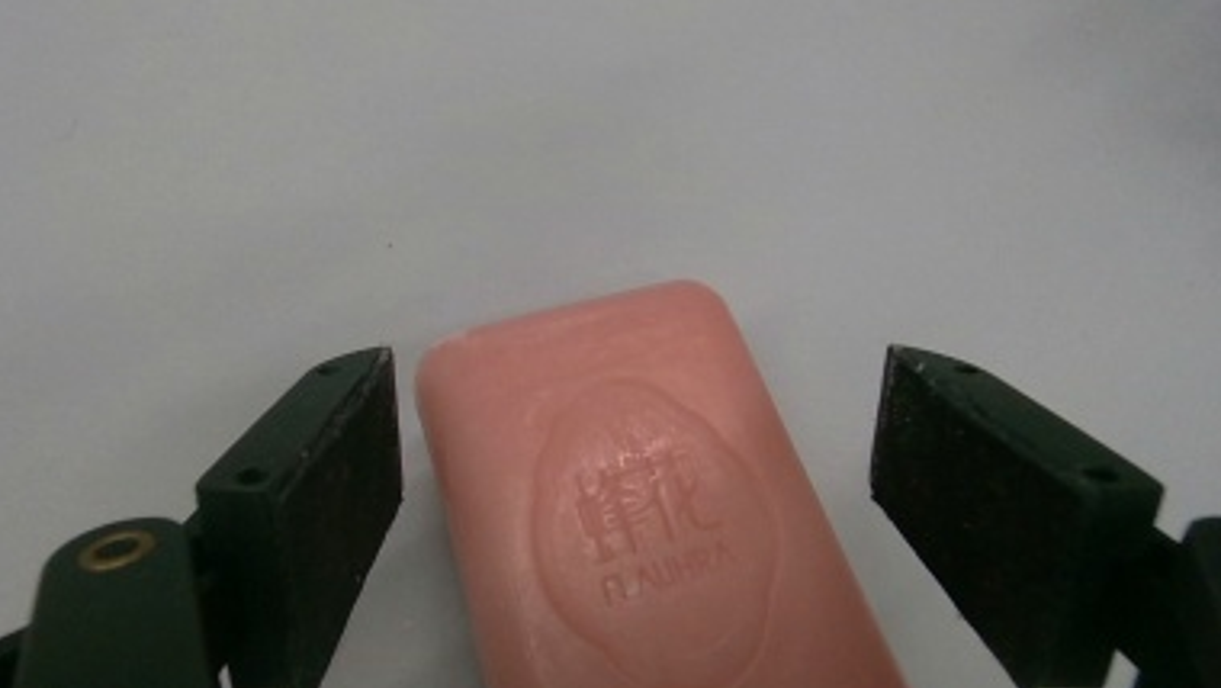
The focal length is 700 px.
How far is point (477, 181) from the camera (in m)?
0.15
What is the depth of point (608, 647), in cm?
8.6
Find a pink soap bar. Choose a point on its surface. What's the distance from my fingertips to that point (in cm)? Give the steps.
Where the fingertips would meet: at (625, 397), depth ≈ 11.4 cm
Pink soap bar: at (673, 615), depth ≈ 8.7 cm
Ahead = object depth - fingertip depth = 8.7 - 11.4 = -2.7 cm
Right of the fingertips ≈ 0.4 cm
Down from the fingertips ≈ 2.6 cm
Distance = √(ahead² + right² + down²) = √((-2.7)² + 0.4² + 2.6²) = 3.8 cm
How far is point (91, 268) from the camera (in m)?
0.14
